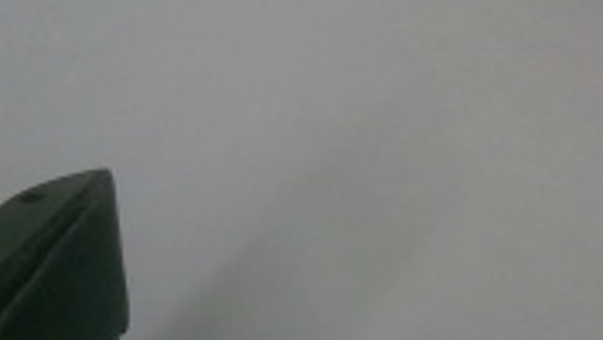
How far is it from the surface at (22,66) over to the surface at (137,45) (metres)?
0.025 metres
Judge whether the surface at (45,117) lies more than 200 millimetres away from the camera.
No
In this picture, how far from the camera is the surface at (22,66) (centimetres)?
16.1 centimetres
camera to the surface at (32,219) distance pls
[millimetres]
83 millimetres
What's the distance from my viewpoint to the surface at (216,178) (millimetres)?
160 millimetres
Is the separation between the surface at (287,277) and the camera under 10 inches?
Yes
